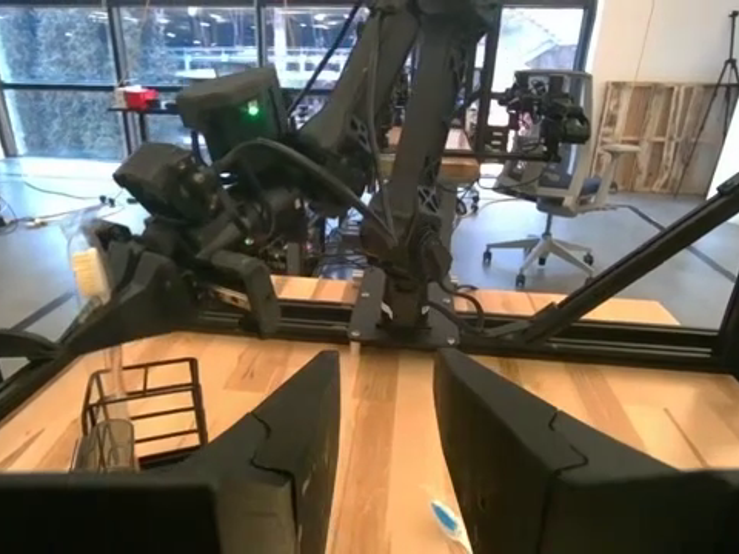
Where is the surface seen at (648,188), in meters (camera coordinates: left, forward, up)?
(-2.264, 4.134, 0.718)

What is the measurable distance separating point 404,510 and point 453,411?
314 millimetres

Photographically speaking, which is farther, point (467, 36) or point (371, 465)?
point (467, 36)

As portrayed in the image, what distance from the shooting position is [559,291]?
2.697 meters

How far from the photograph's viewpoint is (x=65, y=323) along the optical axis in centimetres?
224.1

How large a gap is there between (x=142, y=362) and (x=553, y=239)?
279.8 cm

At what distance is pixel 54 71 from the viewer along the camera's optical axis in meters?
4.356

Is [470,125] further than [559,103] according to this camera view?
Yes

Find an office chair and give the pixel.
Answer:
(545, 170)

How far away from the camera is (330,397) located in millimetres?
82

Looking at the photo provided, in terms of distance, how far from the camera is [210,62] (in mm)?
4236

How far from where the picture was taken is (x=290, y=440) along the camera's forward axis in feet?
0.212

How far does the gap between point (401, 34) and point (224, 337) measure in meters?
0.382

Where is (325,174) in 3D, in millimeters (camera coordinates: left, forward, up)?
(36, 400, 82)

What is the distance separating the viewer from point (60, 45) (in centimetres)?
428.1

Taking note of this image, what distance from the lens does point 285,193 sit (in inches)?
15.58

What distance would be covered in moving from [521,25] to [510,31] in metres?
0.085

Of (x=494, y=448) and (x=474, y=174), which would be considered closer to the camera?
(x=494, y=448)
